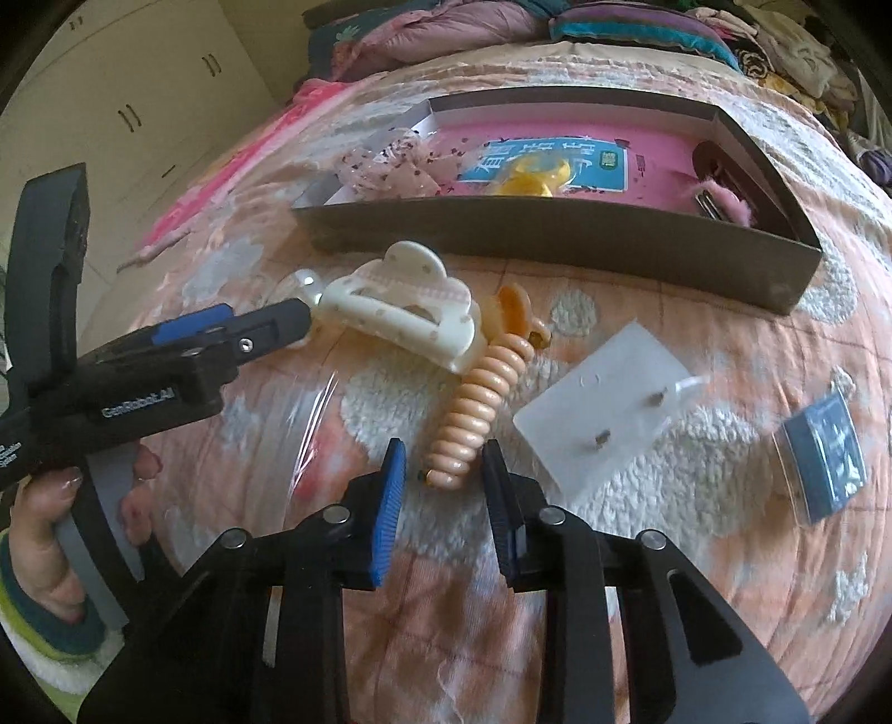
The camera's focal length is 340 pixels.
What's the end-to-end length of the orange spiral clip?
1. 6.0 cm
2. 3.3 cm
1. 6.0 cm
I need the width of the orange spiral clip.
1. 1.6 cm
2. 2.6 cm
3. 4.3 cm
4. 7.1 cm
1. 1.6 cm
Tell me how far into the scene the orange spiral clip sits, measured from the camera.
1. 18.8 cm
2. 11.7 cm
2. 11.7 cm
